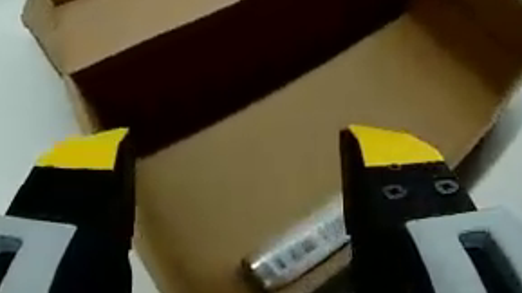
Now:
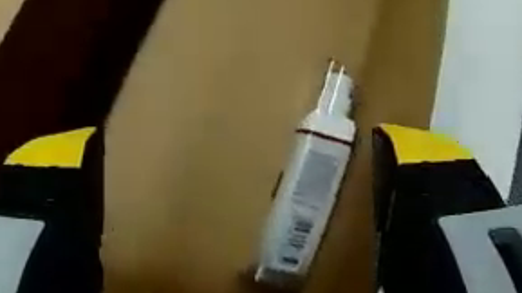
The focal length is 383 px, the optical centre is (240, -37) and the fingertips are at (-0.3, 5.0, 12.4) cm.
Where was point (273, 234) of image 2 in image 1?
[287, 239]
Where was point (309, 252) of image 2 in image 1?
[303, 266]
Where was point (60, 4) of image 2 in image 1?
[226, 37]
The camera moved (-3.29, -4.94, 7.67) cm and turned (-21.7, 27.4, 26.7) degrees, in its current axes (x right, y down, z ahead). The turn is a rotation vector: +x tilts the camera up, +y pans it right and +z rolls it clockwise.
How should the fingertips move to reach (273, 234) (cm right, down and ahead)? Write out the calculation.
Match in image 1: (287, 239)
Lens distortion: large, but it mostly cancels out here
Without the rotation = (287, 239) rotated by (21.7, -27.4, -26.7) degrees = (183, 59)
Shift in y = 59 - 234 = -175 px
Pixels from centre = 59 - (-37) = 96 px
Depth = (focal length * move down - pixels from centre * move ahead) / shift = (383 * (-4.94) - 96 * 7.67) / (-175) = (-1892.02 - 736.32) / (-175) = -2628.34 / (-175) = 15.0 cm
Right of the camera: about 1.6 cm
Down from the camera: about 13.1 cm
From the fingertips = (right, down, depth) - fingertips = (1.6, 13.1, 15.0) - (-0.3, 5.0, 12.4) = (1.9, 8.1, 2.6) cm
Would the fingertips close on that exact spot? no
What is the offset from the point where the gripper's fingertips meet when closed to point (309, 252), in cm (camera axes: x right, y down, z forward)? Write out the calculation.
Match in image 1: (303, 266)
Lens distortion: too large to triangulate
Depth: about 13.7 cm
Right of the camera: about 3.2 cm
Down from the camera: about 13.3 cm
From the fingertips = (right, down, depth) - fingertips = (3.2, 13.3, 13.7) - (-0.3, 5.0, 12.4) = (3.5, 8.3, 1.3) cm
Would the fingertips close on that exact spot? no
